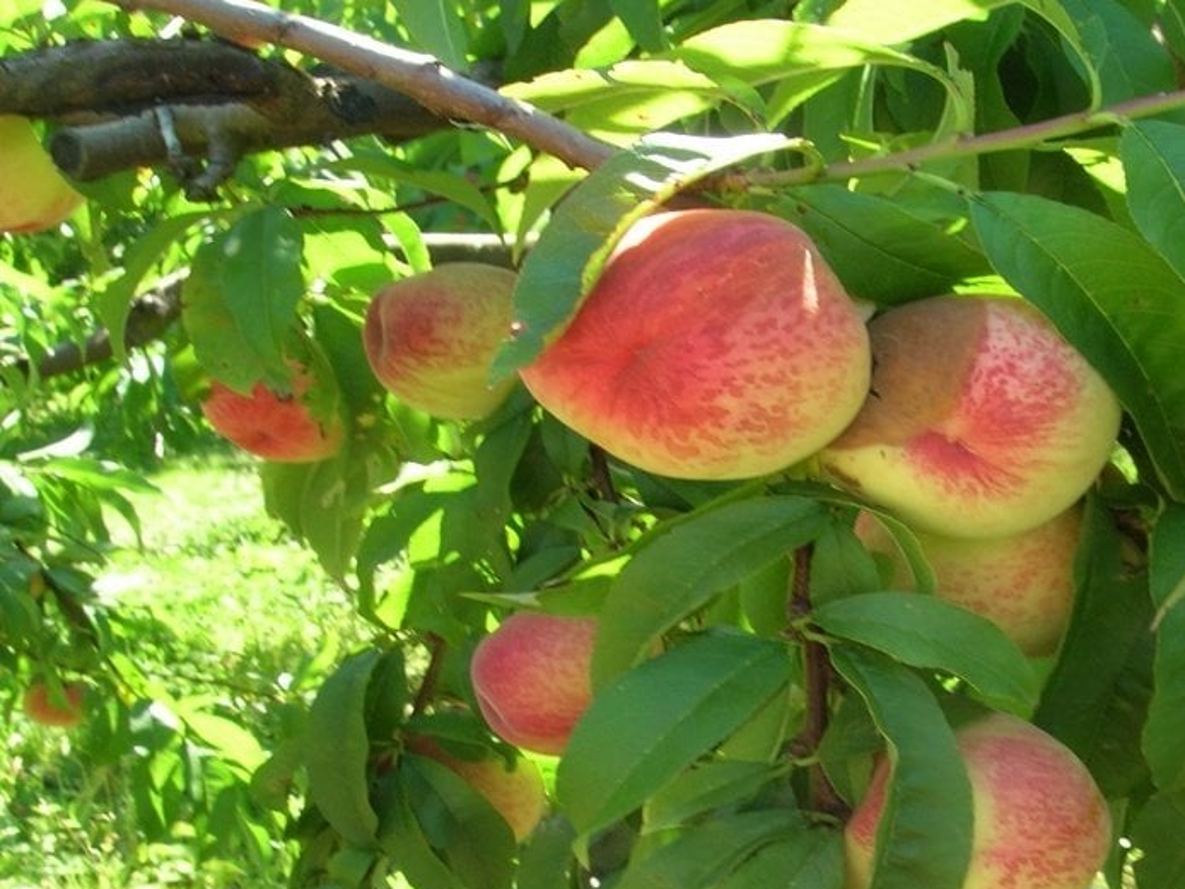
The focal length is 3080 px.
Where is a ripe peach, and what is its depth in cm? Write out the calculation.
Pixel: (707, 350)
Edge pixels: (523, 377), (864, 326)
Apparent span = √((864 - 523)² + (377 - 326)²) = 345 px
Actual span ≈ 7.4 cm
Distance from the camera = focal length × actual span / apparent span = 3080 × 7.4 / 345 = 66.1 cm
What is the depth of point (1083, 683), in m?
0.75
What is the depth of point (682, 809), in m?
0.69
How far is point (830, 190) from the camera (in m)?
0.68
